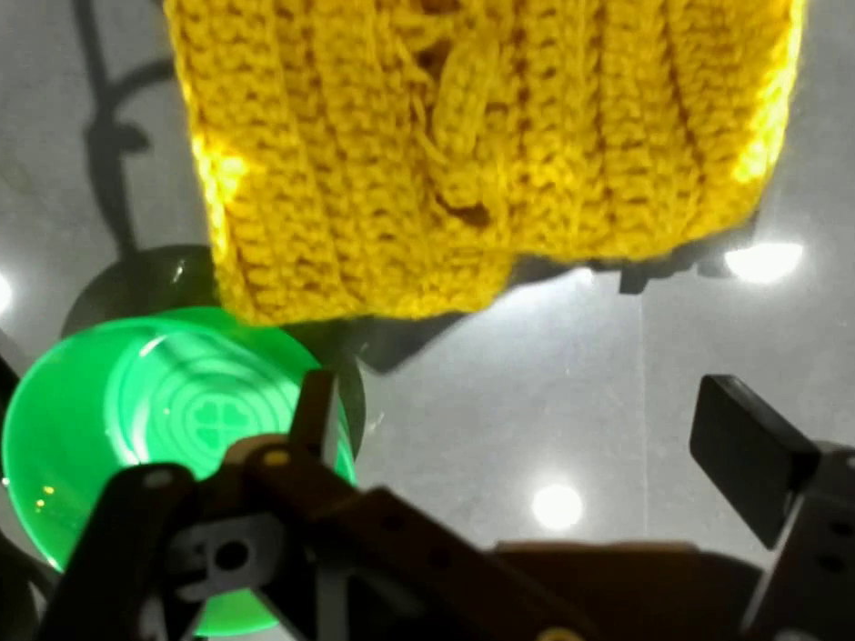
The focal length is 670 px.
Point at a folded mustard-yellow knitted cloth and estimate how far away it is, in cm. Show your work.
Location: (487, 155)
Edge pixels: (196, 161), (774, 161)
Apparent size = 774 - 196 = 578 px
Real size ≈ 15.8 cm
Depth = focal length · real size / apparent size = 670 · 15.8 / 578 = 18.3 cm
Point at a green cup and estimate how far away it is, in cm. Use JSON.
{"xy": [196, 399], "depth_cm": 25.0}
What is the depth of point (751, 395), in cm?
14.3
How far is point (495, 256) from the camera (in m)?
0.199
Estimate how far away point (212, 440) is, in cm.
25.7
